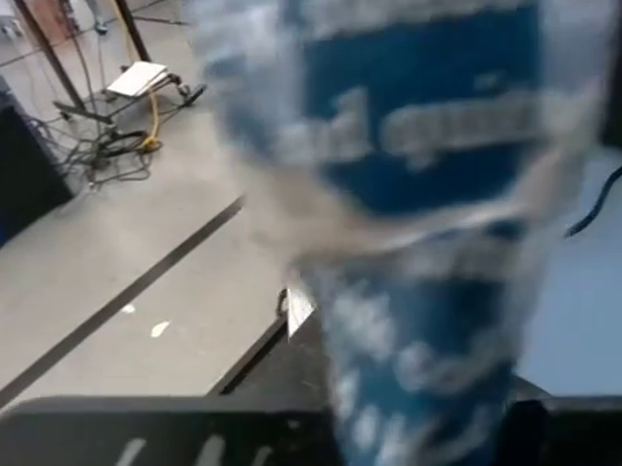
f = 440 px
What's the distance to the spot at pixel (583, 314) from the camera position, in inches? 9.5in
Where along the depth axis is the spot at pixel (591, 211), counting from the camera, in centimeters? 29.3cm
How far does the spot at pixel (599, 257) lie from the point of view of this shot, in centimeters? 26.6cm
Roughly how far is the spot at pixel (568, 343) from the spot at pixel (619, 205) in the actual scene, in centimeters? 12.3cm
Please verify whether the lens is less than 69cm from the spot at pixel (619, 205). yes
